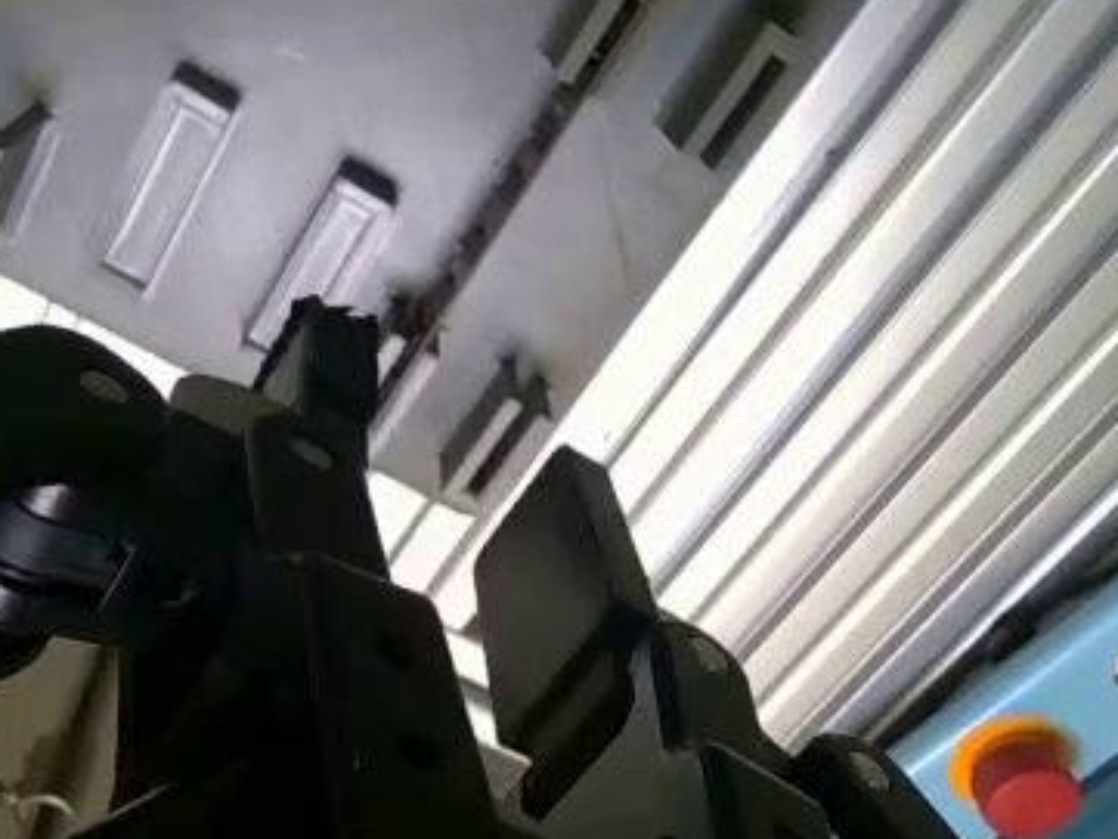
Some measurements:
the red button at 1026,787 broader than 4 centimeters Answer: No.
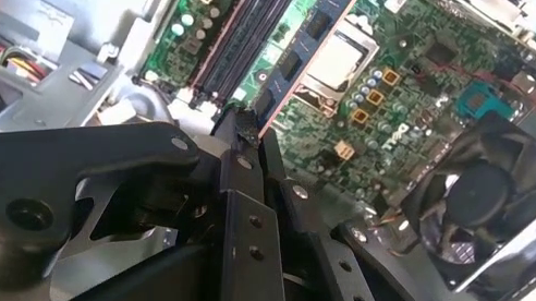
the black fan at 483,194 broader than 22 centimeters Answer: No.
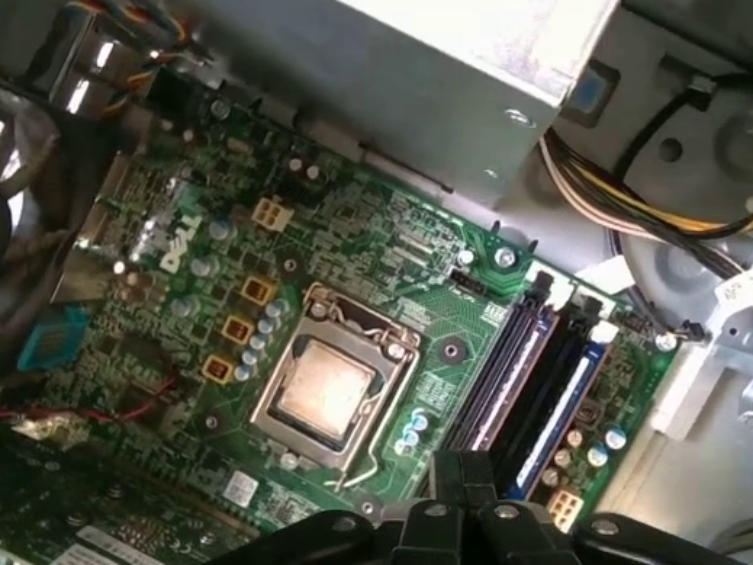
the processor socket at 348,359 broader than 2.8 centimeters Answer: Yes.
